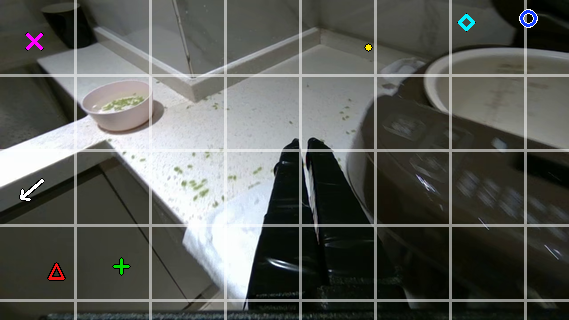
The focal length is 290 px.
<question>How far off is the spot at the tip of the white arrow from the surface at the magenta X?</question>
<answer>Roughly 0.616 metres</answer>
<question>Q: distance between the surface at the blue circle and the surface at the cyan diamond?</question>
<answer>Roughly 0.269 metres</answer>
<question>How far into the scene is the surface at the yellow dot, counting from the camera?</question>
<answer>Roughly 0.721 metres</answer>
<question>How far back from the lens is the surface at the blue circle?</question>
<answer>Roughly 0.332 metres</answer>
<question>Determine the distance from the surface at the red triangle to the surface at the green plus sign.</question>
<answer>Roughly 0.140 metres</answer>
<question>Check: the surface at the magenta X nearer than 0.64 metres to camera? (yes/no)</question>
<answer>No</answer>
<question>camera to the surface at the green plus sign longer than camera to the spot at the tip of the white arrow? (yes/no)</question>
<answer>Yes</answer>
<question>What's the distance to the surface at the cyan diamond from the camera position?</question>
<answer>Roughly 0.565 metres</answer>
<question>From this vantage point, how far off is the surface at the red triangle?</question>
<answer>Roughly 0.575 metres</answer>
